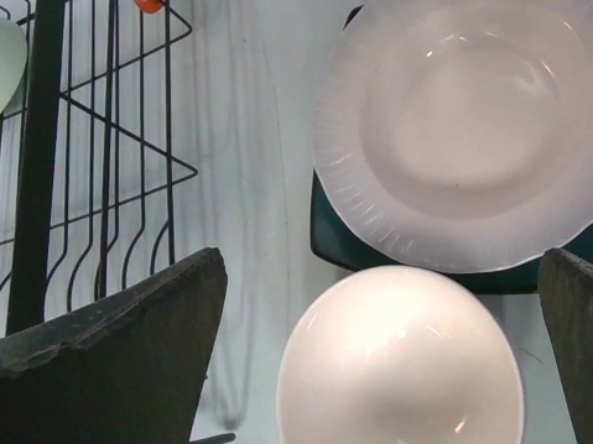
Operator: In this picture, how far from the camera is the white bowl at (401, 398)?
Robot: approximately 11.5 in
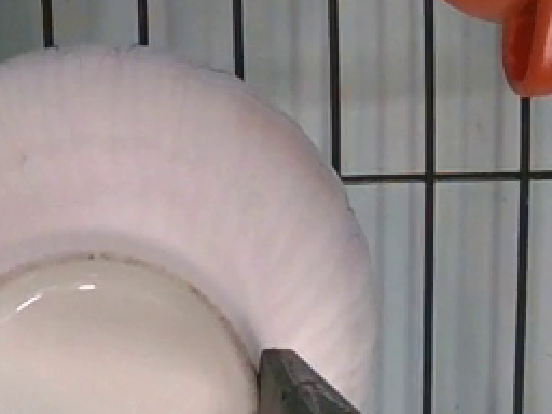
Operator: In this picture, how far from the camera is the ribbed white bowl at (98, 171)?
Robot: approximately 5.8 in
